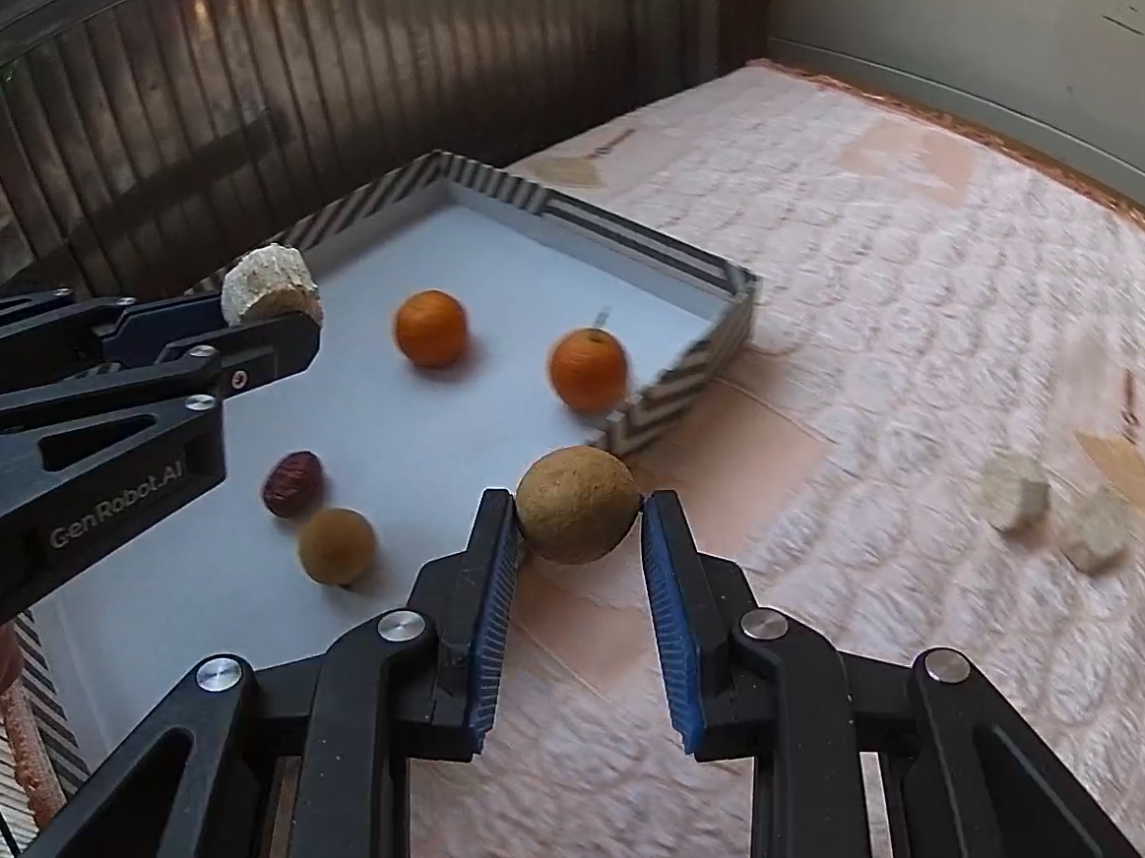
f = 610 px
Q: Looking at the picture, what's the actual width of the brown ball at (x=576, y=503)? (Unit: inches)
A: ~0.9 in
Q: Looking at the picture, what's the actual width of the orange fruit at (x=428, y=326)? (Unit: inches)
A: ~1.3 in
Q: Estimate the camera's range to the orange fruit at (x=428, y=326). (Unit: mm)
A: ~256 mm
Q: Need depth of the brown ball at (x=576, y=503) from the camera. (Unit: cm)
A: ~11.0 cm
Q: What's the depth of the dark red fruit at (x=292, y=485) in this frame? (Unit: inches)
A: ~8.3 in
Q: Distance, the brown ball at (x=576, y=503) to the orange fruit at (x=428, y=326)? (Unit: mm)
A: ~163 mm
